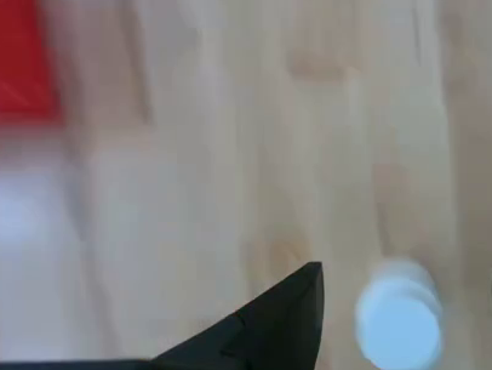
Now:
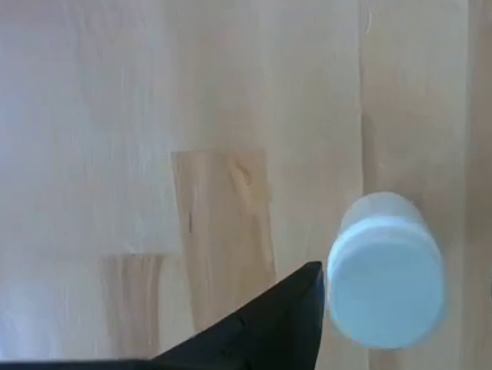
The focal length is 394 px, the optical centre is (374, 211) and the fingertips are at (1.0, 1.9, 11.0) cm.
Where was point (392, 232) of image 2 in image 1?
[402, 285]
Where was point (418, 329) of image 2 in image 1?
[424, 353]
